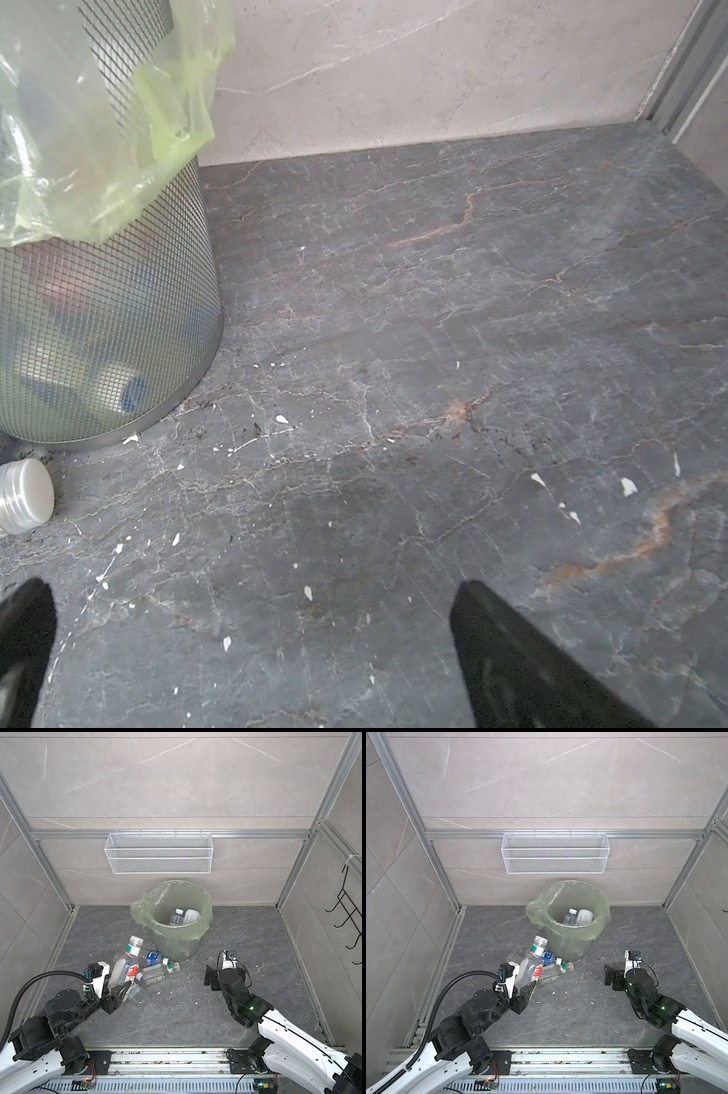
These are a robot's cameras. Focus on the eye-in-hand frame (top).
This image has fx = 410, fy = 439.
**Question:** Which of these is closer to the viewer: pixel (x=282, y=116) or pixel (x=295, y=666)?
**Answer:** Pixel (x=295, y=666)

**Question:** What's the as-the-crow-flies distance from pixel (x=372, y=493) to the bin near (x=76, y=316), in m?
**Answer:** 0.198 m

**Question:** how much deeper in the frame is pixel (x=302, y=282) than pixel (x=6, y=214)
Measure in m.
**Answer:** 0.244 m

**Question:** Is the bin near (x=76, y=316) farther from the camera than pixel (x=372, y=493), or is it the other way around?
**Answer:** Pixel (x=372, y=493)

**Question:** Camera distance of pixel (x=426, y=536), in m?
**Answer:** 0.255 m

